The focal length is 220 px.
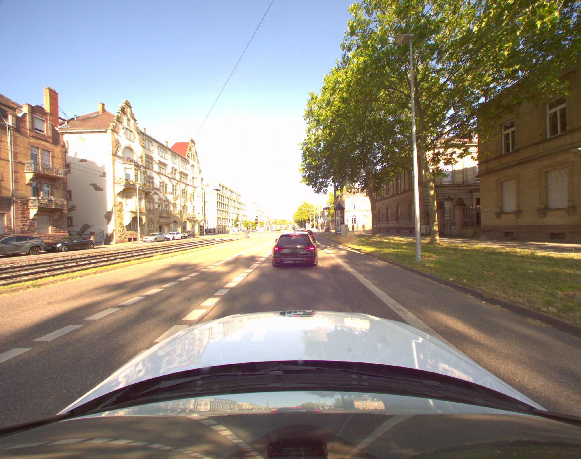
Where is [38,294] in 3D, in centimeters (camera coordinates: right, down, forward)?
(-618, 158, 525)

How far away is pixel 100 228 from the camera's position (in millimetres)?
30754

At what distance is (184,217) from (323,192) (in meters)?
37.9

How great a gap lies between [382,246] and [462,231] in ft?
30.1

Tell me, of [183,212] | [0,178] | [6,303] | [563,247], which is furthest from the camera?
[183,212]

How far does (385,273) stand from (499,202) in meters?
13.8

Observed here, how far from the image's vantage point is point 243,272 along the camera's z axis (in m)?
7.75

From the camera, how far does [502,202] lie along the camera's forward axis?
14792 millimetres

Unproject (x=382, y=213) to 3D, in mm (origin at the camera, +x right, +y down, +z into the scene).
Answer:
(14432, -2426, 35642)

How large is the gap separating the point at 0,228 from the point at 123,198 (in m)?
13.7

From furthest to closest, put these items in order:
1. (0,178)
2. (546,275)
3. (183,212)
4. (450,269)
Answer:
(183,212) → (0,178) → (450,269) → (546,275)

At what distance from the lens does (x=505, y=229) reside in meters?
14.5

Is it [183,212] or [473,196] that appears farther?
[183,212]

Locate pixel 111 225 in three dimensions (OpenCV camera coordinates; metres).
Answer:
(-25.79, -0.39, 30.66)

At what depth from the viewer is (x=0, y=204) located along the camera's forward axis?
19.4 meters

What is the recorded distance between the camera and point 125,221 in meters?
32.3

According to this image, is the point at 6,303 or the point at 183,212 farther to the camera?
the point at 183,212

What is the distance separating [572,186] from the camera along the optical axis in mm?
10911

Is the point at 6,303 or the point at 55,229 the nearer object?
the point at 6,303

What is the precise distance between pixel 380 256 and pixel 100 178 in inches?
1510

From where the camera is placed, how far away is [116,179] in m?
31.5

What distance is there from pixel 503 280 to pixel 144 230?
4403 cm

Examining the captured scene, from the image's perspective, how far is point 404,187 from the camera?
2809 cm
